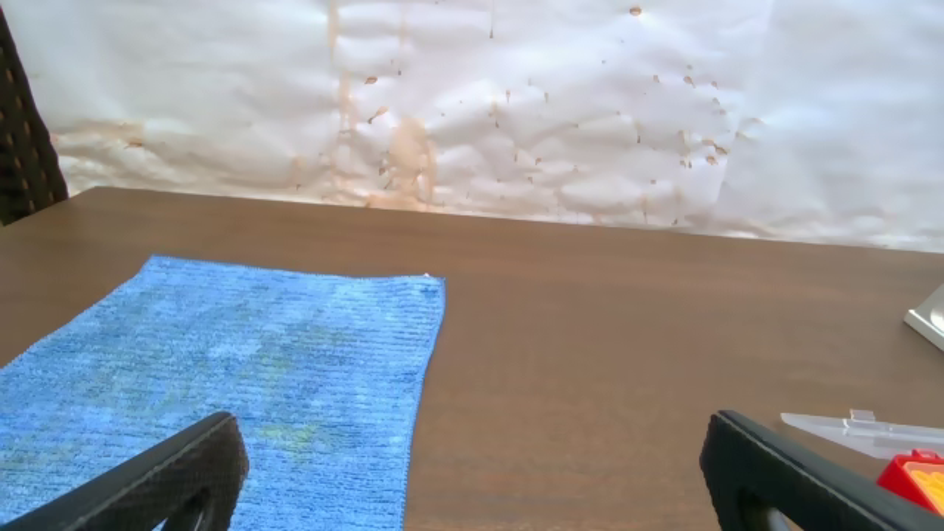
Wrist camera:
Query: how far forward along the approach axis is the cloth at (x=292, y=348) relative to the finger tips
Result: Roughly 8.9 in.
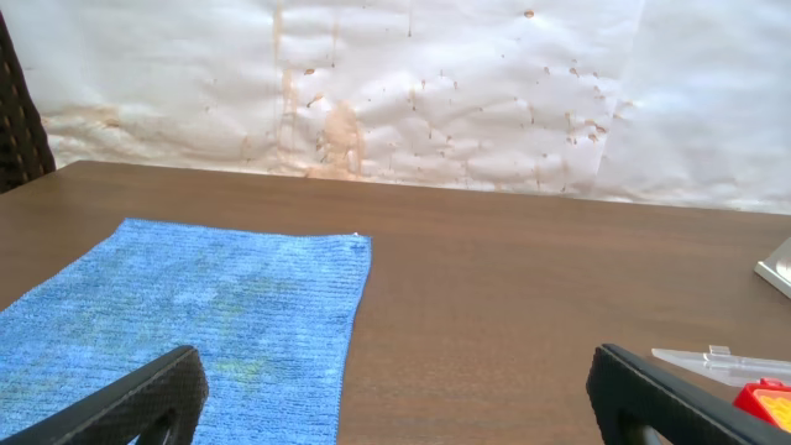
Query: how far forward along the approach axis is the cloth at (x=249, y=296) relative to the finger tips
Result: Roughly 8.9 in.
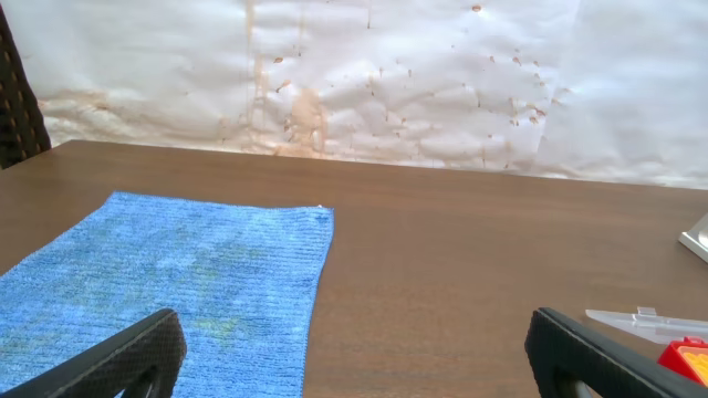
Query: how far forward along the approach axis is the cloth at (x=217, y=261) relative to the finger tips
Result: Roughly 8.9 in.
